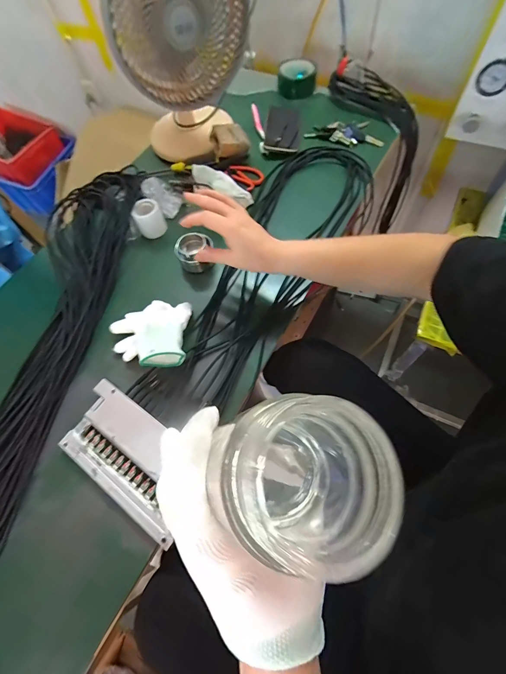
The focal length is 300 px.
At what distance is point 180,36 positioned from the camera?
1.599 feet

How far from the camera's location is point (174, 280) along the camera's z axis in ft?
2.079

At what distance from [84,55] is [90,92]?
0.454ft

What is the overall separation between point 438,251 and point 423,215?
86.6cm

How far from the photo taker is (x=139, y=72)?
55.5 centimetres

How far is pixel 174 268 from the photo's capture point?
628mm

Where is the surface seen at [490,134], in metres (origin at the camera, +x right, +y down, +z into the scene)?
(0.478, -0.408, 0.612)

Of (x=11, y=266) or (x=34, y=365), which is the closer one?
(x=34, y=365)

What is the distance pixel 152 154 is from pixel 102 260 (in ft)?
1.048

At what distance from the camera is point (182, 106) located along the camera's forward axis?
550 millimetres

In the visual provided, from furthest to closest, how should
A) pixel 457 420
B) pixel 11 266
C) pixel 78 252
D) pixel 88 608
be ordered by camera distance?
pixel 457 420 → pixel 11 266 → pixel 78 252 → pixel 88 608

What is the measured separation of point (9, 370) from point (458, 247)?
689mm

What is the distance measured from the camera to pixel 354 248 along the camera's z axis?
15.04 inches

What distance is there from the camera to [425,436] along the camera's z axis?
14.25 inches

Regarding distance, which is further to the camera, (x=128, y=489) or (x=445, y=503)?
(x=128, y=489)

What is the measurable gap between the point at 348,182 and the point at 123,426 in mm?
603

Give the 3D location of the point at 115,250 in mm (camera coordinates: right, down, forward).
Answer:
(-250, -157, 554)

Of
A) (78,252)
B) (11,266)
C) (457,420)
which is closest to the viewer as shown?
(78,252)

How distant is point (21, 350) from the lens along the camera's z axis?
21.30 inches

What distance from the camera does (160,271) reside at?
0.624 m

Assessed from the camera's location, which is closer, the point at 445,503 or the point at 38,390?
the point at 445,503

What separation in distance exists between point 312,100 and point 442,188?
57.3cm

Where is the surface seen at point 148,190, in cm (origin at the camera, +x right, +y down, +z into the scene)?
(-21.0, -29.6, 61.6)
